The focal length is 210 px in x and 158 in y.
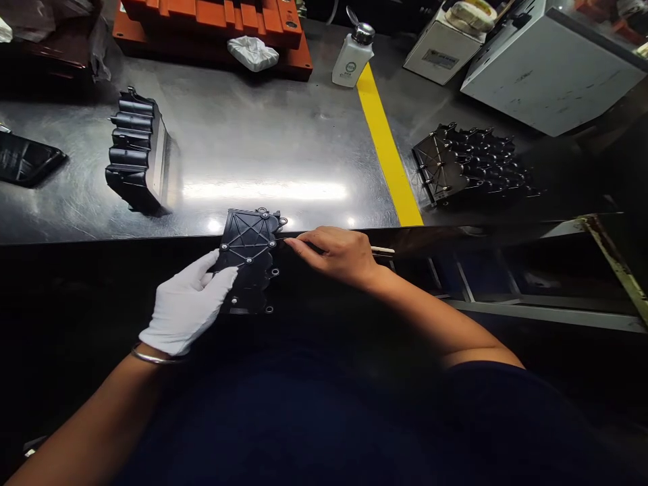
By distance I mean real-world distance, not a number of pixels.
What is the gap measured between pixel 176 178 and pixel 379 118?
440mm

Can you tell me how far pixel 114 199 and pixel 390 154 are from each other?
1.568ft

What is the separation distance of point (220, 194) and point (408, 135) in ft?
1.431

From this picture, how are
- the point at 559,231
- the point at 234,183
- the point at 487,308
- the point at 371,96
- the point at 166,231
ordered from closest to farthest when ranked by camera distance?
the point at 166,231, the point at 234,183, the point at 371,96, the point at 559,231, the point at 487,308

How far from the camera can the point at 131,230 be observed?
0.254 m

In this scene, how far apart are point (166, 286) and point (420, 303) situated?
294 millimetres

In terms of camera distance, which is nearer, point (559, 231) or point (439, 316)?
point (439, 316)

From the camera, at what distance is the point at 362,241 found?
10.28 inches

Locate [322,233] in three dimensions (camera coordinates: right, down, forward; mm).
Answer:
(-2, -14, 248)

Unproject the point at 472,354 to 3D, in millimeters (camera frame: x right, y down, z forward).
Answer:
(173, 173, 273)

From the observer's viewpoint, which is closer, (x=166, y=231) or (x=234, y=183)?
(x=166, y=231)

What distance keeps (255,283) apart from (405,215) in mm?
308

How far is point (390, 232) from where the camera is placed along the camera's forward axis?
833mm

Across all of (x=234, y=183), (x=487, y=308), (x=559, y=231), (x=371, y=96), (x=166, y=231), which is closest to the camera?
(x=166, y=231)

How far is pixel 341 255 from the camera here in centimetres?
23.8

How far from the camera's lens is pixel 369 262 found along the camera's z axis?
26.4 centimetres

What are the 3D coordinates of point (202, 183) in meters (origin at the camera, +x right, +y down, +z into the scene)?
(-0.183, -0.118, 0.299)

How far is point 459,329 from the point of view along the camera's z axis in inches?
11.15

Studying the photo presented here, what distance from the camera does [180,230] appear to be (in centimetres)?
27.4

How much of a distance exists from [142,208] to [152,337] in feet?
0.685

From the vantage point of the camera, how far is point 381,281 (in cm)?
27.0

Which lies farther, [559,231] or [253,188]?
[559,231]

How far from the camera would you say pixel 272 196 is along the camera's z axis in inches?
12.98
